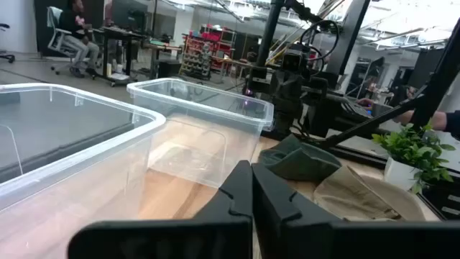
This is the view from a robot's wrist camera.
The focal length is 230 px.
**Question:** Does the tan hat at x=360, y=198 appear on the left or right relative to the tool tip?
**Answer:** right

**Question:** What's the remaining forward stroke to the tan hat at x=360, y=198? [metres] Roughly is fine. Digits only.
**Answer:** 0.22

